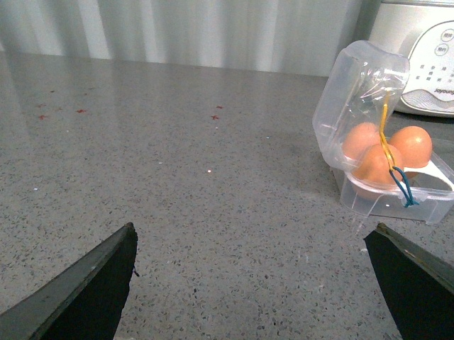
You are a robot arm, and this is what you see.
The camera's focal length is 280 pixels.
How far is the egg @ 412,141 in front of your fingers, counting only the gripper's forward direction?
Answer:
18.1 cm
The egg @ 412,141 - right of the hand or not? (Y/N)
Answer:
Y
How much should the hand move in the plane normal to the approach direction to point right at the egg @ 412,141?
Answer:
right: 17.7 cm and down: 4.2 cm
